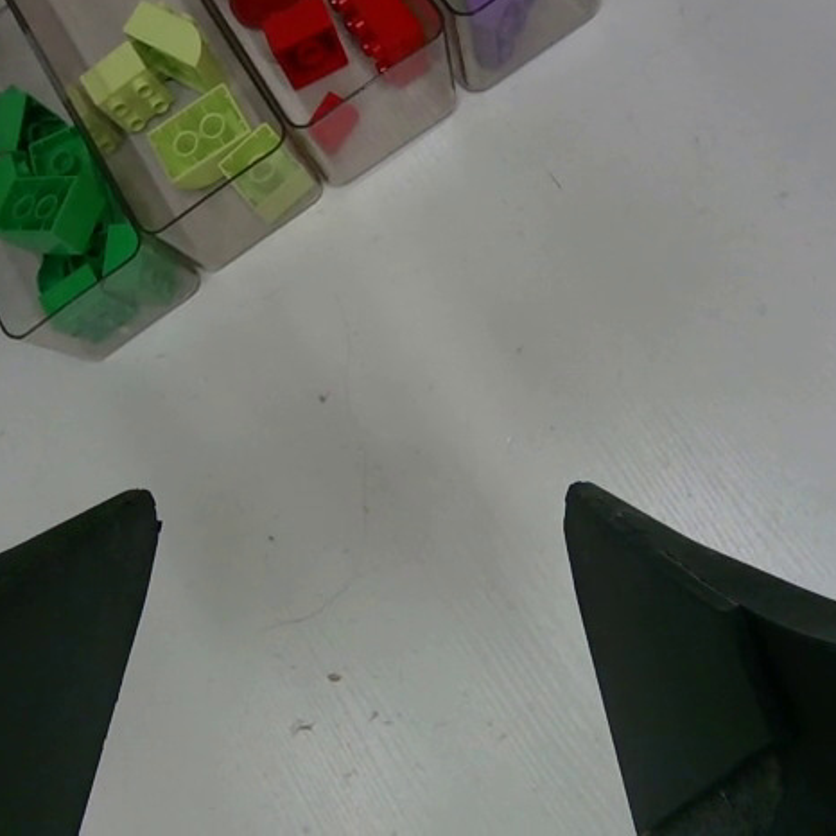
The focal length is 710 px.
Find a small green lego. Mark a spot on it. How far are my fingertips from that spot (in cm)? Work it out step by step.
Where the fingertips would meet: pixel (358, 502), depth ≈ 14.9 cm
Small green lego: pixel (191, 144), depth ≈ 35.2 cm
Forward = object depth - fingertip depth = 35.2 - 14.9 = 20.3 cm
Right of the fingertips ≈ -9.1 cm
Down from the fingertips ≈ -15.2 cm
Straight-line distance = √(forward² + right² + down²) = √(20.3² + (-9.1)² + (-15.2)²) = 26.9 cm
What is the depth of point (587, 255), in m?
0.323
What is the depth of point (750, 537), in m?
0.295
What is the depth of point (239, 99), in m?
0.368
